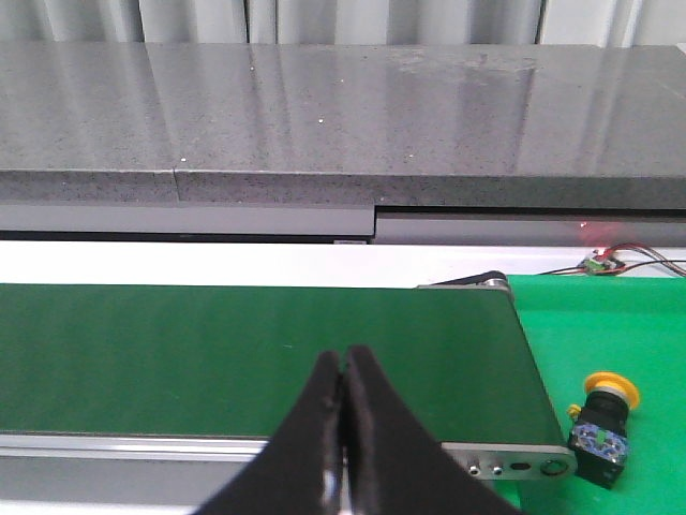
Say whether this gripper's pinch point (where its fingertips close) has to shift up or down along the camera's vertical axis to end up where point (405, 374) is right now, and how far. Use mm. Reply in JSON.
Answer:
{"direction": "down", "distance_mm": 57}

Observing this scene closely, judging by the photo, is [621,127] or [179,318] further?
[621,127]

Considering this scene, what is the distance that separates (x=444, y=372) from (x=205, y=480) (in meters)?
0.184

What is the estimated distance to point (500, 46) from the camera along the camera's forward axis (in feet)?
3.483

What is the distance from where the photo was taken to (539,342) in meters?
0.478

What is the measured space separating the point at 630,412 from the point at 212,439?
0.318m

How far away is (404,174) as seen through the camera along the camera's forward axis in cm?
56.4

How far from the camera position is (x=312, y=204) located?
1.931ft

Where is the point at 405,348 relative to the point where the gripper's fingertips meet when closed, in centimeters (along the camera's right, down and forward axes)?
(4.5, 4.2, 26.5)

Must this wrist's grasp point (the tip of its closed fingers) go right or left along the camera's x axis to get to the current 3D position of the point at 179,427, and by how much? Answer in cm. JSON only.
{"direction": "left", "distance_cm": 10.1}

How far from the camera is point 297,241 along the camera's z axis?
633 mm

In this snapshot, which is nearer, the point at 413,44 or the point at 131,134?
the point at 131,134

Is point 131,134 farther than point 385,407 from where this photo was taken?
Yes

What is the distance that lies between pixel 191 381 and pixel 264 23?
0.926 metres

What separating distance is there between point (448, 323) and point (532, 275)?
0.157 m

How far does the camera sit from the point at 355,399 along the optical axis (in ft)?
0.294

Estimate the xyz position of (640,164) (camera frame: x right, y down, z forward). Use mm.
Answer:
(326, -87, 578)

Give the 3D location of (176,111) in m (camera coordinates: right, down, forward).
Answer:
(-0.228, -0.187, 0.740)

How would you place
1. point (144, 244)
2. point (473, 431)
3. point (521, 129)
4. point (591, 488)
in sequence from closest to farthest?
point (473, 431), point (591, 488), point (144, 244), point (521, 129)

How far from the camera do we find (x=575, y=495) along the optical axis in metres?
0.359

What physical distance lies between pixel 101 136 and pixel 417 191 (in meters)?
0.396

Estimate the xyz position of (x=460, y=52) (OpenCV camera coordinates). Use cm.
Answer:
(23.4, -37.3, 102.7)

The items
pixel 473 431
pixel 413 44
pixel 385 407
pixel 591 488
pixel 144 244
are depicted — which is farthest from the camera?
pixel 413 44

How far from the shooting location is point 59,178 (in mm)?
583

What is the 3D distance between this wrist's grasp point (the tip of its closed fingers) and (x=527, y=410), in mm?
258

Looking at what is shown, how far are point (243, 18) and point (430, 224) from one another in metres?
0.733

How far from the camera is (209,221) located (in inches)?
24.20
